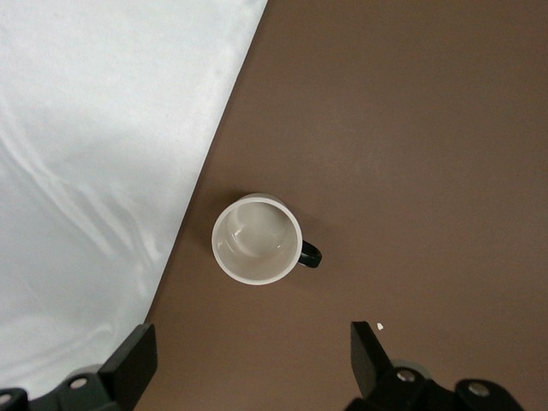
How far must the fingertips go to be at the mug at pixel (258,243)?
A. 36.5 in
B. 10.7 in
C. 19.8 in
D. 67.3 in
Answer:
B
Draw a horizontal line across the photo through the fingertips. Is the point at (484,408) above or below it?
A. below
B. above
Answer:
A
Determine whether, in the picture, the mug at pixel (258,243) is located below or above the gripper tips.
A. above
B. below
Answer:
A
